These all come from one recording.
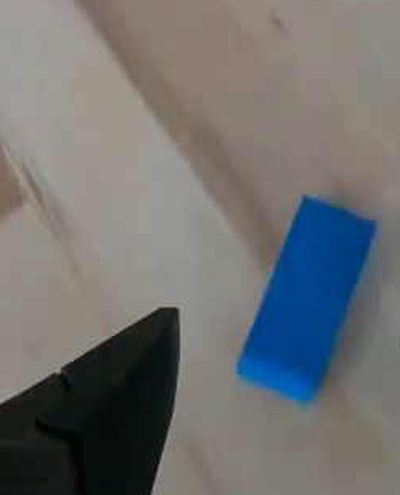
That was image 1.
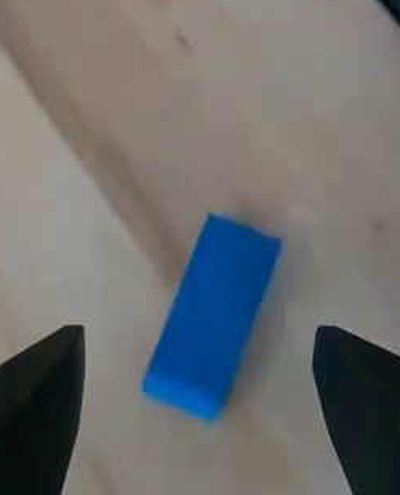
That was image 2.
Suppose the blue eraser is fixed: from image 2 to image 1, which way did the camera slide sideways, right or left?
left
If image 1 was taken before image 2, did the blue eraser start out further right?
yes
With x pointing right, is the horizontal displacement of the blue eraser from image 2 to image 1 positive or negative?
positive
